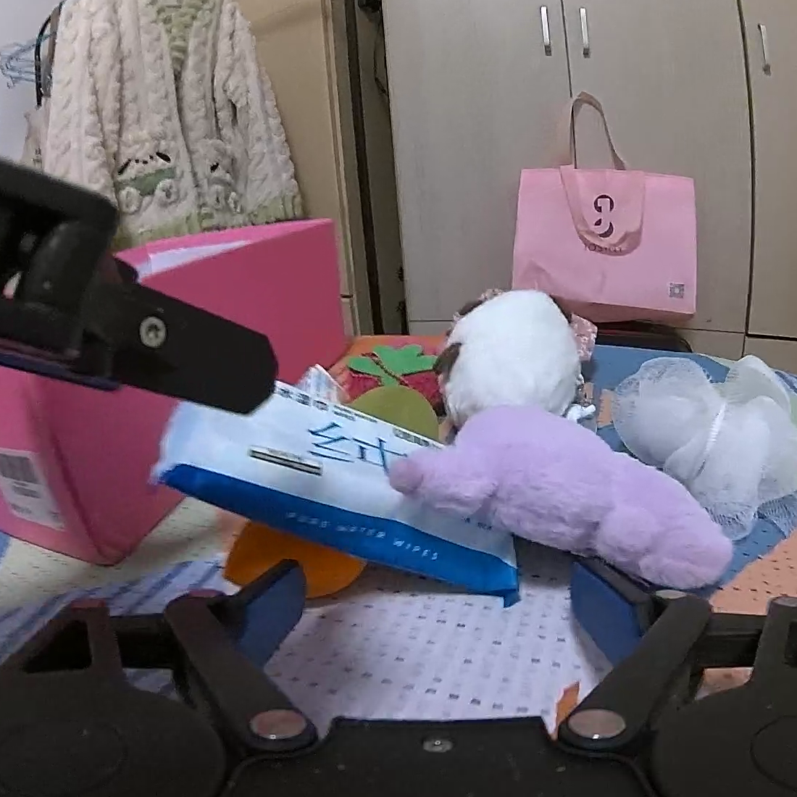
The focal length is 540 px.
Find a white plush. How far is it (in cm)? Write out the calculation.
Position in the image: (514, 351)
Edges: (435, 366), (579, 346)
Size in pixels = √((579 - 435)² + (366 - 346)²) = 145 px
Real size ≈ 7.5 cm
Depth = focal length · real size / size in pixels = 540 · 7.5 / 145 = 27.9 cm
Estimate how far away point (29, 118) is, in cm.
90.2
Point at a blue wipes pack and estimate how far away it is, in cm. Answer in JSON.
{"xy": [326, 474], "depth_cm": 16.1}
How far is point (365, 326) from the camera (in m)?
1.311
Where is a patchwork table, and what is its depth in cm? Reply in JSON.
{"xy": [442, 656], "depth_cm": 16.3}
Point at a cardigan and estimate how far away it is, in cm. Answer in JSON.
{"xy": [166, 106], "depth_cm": 76.4}
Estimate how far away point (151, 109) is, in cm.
74.2
